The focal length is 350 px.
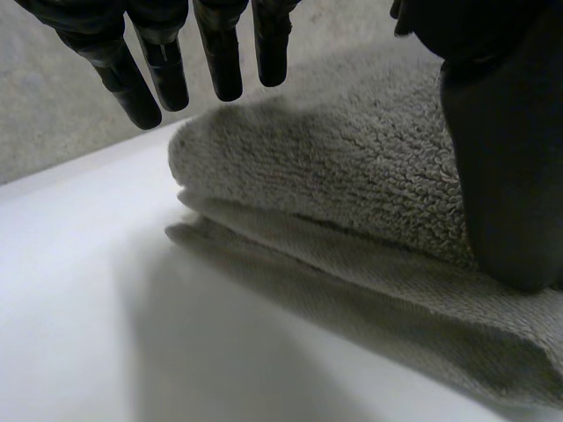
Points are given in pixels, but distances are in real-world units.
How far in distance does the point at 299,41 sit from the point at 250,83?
0.486ft

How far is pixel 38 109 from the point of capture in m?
0.518

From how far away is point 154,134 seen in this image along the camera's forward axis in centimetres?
57.7

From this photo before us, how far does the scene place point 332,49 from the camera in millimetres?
781

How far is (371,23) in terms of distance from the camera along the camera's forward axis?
0.818 meters

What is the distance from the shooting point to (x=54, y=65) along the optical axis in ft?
1.689

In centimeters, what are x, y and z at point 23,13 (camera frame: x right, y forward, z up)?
(-36.3, 48.1, 28.1)

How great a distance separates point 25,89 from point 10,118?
0.048 metres

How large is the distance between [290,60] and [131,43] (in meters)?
0.318

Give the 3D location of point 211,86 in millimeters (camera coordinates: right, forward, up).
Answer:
(-134, 653, 242)

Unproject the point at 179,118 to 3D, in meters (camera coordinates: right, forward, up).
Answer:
(-0.191, 0.635, 0.177)

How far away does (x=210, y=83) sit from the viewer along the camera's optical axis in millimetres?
650

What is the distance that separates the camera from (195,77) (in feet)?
2.077

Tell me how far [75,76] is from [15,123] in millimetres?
111

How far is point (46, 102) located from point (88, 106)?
5.7 cm

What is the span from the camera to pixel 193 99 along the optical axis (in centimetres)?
64.1

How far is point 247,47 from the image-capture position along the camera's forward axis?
0.670 meters

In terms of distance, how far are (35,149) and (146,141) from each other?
16.9cm
